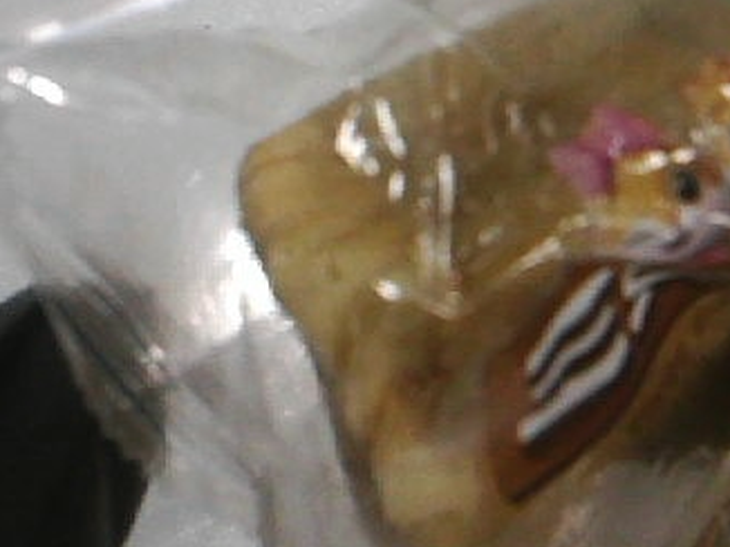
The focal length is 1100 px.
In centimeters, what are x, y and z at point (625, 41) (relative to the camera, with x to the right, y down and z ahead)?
(2.7, -2.4, 11.0)

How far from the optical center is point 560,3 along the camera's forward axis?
4.77 inches

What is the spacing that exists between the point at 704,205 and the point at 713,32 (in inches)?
0.98

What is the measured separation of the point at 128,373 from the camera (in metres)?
0.105

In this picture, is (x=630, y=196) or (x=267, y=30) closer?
(x=630, y=196)

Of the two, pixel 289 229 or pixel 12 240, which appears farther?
pixel 12 240

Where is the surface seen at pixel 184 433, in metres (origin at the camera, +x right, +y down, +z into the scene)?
(-0.016, 0.014, 0.106)

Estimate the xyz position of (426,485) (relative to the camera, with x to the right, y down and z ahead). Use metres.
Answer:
(0.005, 0.017, 0.092)

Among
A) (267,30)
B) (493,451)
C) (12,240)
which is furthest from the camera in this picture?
(267,30)

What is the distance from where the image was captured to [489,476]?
92mm

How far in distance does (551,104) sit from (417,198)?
0.053 feet

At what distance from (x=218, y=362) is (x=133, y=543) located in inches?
6.50

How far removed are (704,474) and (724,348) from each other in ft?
0.045

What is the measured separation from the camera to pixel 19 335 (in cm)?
10.0

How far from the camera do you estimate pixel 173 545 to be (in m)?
0.256

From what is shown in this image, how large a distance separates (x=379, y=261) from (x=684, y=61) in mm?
37

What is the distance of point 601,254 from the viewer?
94 mm

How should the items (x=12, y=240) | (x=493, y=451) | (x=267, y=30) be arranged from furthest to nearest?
1. (x=267, y=30)
2. (x=12, y=240)
3. (x=493, y=451)

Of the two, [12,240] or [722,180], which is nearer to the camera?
[722,180]

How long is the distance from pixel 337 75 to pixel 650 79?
0.184m

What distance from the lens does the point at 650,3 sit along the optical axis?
11.7 cm

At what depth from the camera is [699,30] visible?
0.366ft

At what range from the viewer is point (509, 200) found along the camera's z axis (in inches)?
3.83
